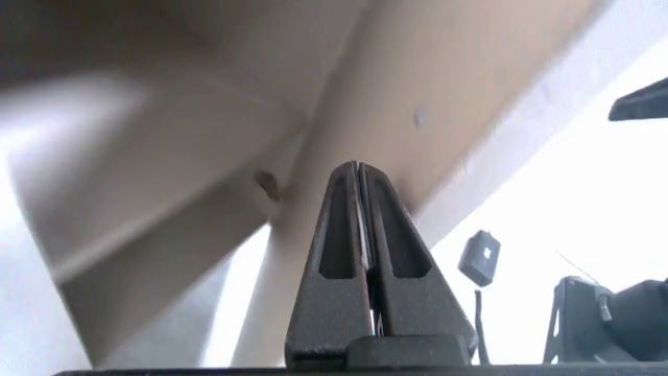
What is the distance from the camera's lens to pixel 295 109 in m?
0.50
